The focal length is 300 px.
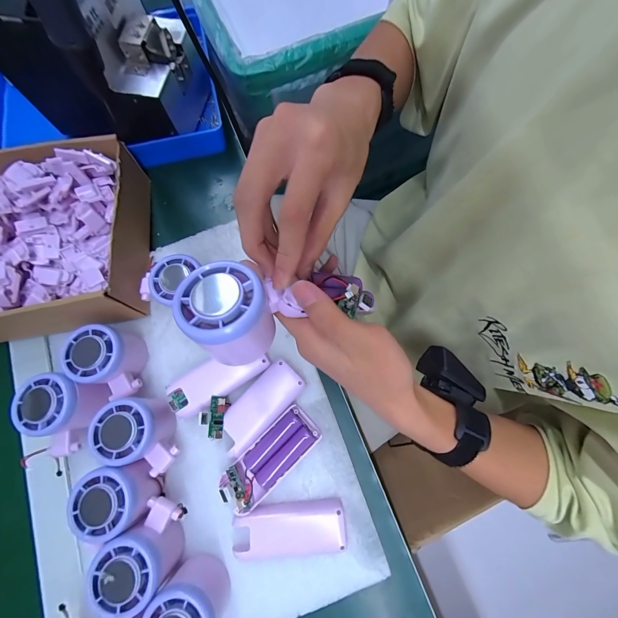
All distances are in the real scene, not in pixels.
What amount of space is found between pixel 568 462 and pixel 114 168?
1.739 feet

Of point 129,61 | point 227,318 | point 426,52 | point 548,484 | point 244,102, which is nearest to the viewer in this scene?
point 227,318

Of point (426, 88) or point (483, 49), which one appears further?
point (426, 88)

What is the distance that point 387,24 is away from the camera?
29.5 cm

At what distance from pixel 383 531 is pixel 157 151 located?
19.80 inches

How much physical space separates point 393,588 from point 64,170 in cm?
53.9

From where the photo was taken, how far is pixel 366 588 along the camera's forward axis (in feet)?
0.893

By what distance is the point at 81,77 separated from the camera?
276 mm

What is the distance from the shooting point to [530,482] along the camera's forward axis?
0.248m

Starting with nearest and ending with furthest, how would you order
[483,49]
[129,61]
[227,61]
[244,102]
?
[483,49] < [129,61] < [227,61] < [244,102]

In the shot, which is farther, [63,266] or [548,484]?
[63,266]

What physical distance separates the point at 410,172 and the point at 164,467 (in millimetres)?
506

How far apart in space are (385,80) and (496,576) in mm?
936

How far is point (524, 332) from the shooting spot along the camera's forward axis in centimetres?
21.4

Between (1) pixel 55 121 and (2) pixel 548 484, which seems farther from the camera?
(1) pixel 55 121

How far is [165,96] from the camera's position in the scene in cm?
33.6

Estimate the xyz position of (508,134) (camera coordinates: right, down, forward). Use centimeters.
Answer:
(13.0, -11.3, 19.1)

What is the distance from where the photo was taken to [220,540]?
11.23 inches

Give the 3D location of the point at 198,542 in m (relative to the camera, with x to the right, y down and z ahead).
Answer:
(-0.107, 0.225, 0.285)

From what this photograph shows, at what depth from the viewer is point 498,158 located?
0.197 m

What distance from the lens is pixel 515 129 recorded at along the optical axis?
0.185 metres

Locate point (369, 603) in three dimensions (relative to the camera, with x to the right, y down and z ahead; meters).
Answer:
(0.055, 0.269, 0.269)

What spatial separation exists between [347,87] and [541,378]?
0.881 feet
